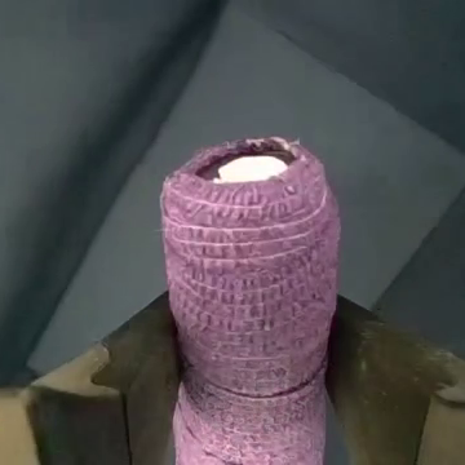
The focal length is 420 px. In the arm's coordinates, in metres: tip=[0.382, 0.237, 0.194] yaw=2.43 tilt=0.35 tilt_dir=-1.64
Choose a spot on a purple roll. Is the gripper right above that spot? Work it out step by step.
Purple roll: pixel (248, 258)
Where the gripper would land: (253, 309)
Gap right in the image ≈ 0.003 m
Gap up in the image ≈ 0.017 m
Image right, in the arm's axes = (cos(yaw), sin(yaw)) = (cos(2.43), sin(2.43)) = (-0.757, 0.653)
Image up, in the arm's axes = (-sin(yaw), cos(yaw)) = (-0.653, -0.757)
Move = gap right * image right + gap up * image up = 0.003 * (-0.757, 0.653) + 0.017 * (-0.653, -0.757) = (-0.013, -0.011) m
Target = tip + move = (0.382, 0.237) + (-0.013, -0.011) = (0.369, 0.226) m
Length of the move = sqrt((-0.013)^2 + (-0.011)^2) = 0.017 m
Lined up (within 0.02 m)? 0.017 < 0.02, so yes
